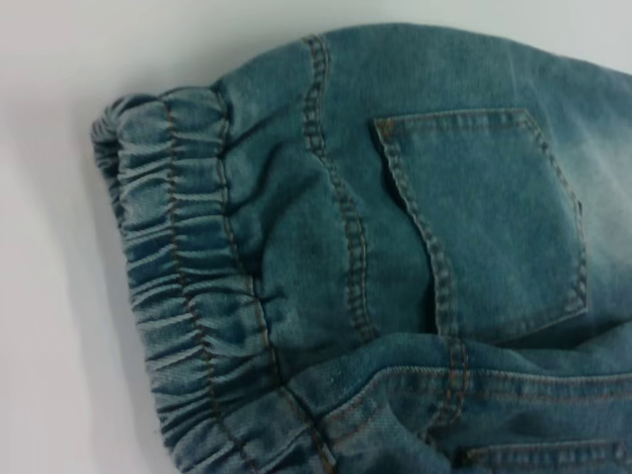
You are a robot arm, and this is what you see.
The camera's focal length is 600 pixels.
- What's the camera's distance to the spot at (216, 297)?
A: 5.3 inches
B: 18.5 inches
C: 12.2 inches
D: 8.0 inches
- D
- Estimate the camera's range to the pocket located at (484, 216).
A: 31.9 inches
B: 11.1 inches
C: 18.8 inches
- B
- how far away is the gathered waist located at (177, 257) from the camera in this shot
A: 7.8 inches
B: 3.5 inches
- A
